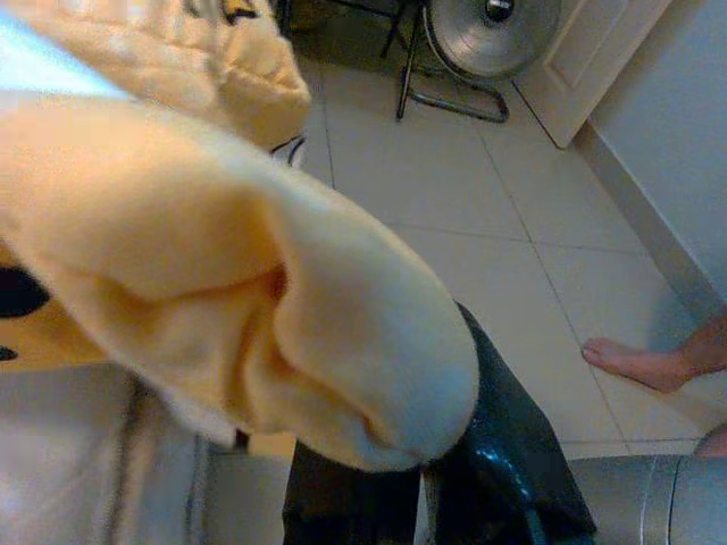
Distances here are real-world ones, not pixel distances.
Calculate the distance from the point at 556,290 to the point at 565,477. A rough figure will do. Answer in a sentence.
The point at 565,477 lies at a distance from the point at 556,290 of about 1079 mm.
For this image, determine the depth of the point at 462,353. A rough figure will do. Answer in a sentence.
In camera coordinates, the point at 462,353 has a depth of 60 mm.
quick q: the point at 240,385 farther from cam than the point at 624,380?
no
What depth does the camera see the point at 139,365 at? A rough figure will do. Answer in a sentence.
The point at 139,365 has a depth from the camera of 63 mm.
